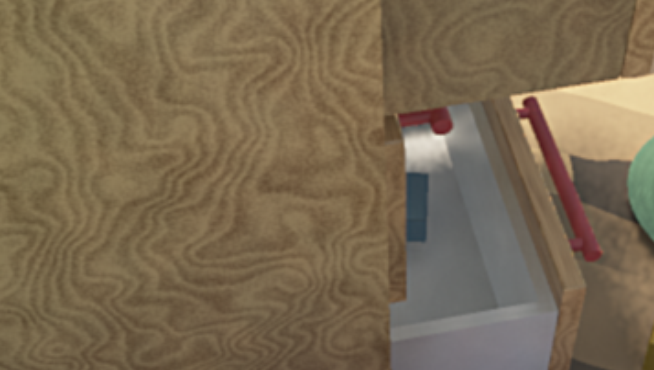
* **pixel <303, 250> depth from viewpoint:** 44 centimeters.
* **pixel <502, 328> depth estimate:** 54 centimeters.
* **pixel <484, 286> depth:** 66 centimeters.
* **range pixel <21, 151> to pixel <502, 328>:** 28 centimeters.
